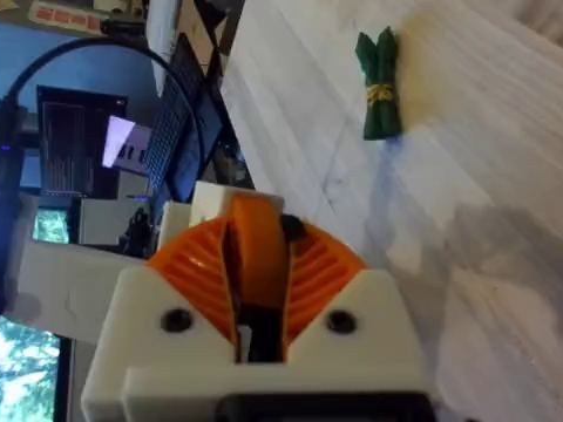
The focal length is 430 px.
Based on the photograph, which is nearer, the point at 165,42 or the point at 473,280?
the point at 473,280

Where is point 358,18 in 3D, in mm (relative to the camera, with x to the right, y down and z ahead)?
(77, -196, 438)

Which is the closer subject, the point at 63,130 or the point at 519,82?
the point at 519,82

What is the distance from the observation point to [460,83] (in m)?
0.319

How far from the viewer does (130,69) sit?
2.681 metres

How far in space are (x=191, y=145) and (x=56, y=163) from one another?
1114 mm

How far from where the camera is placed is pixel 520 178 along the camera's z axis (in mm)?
274

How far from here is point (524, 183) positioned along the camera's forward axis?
0.271 metres

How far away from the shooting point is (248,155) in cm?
69.6

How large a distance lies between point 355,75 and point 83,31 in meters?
2.924

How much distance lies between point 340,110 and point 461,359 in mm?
265

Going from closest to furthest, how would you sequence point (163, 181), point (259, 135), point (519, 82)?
1. point (519, 82)
2. point (259, 135)
3. point (163, 181)

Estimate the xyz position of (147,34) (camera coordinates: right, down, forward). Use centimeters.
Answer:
(-89.0, -117.1, 276.6)

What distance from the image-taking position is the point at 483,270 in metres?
0.293

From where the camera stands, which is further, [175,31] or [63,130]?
[175,31]

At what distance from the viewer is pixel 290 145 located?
56.1cm

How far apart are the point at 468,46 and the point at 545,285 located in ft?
0.562

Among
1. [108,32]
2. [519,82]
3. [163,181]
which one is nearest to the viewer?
[519,82]

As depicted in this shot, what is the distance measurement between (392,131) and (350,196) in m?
0.088

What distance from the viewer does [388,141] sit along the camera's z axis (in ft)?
1.269

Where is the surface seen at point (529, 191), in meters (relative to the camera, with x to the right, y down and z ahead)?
(0.148, -0.012, 0.269)

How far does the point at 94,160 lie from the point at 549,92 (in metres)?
1.921

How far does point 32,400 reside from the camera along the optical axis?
268.1 centimetres
